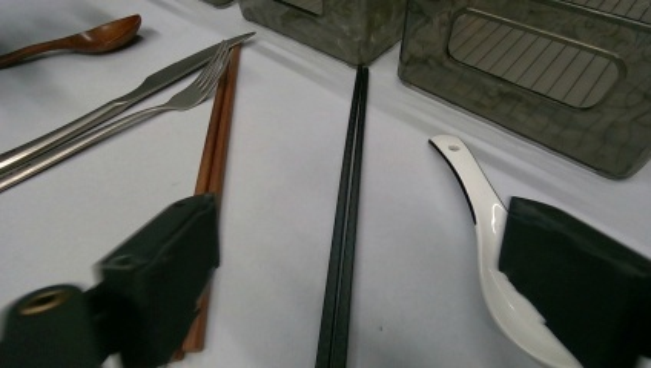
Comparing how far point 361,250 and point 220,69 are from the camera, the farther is point 220,69.
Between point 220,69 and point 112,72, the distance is 10.6 cm.
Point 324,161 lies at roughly 20.1 cm from the camera.
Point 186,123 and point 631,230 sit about 26.6 cm from each other.
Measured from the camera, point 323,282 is 15.6 cm away.
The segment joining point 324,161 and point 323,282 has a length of 7.5 cm.
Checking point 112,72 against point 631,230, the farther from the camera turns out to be point 112,72.
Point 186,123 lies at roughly 23.4 cm from the camera.
